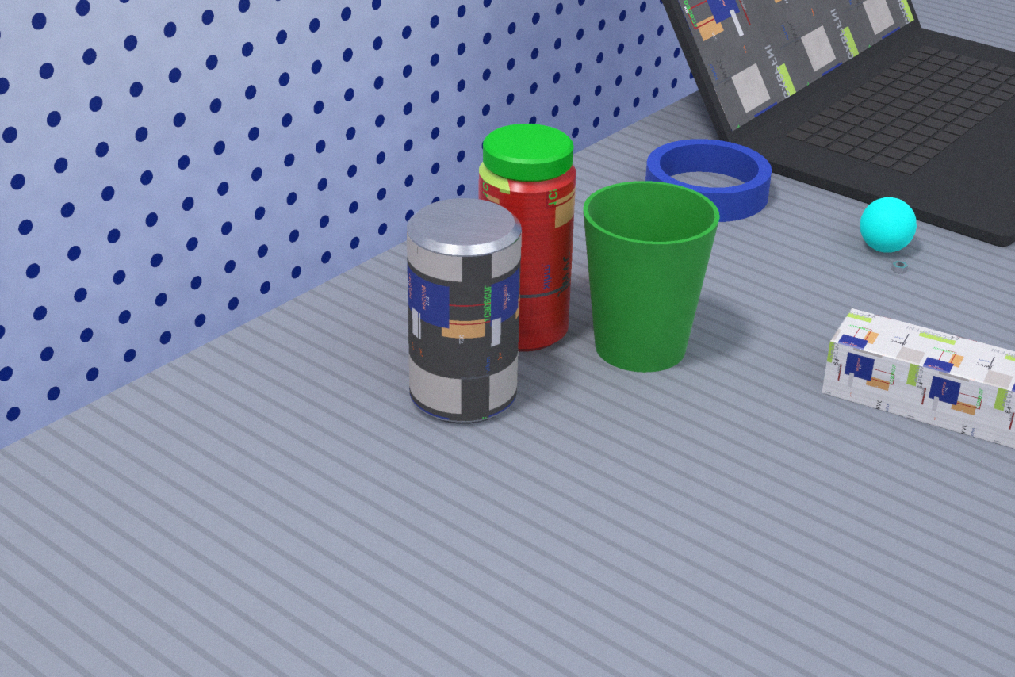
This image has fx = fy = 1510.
(1) Tell me how far into the scene the laptop near (862, 103) sits, measured from the camera. Use mm.
Solution: 1299
(2) Between the spot at (954, 133) and the can near (463, 309), which is at greater depth?
Solution: spot at (954, 133)
(3) Report the depth value at the cup near (646, 273). Use mm.
Solution: 910
(4) What's the camera's distance to the spot at (453, 245)? Use mm.
Solution: 843
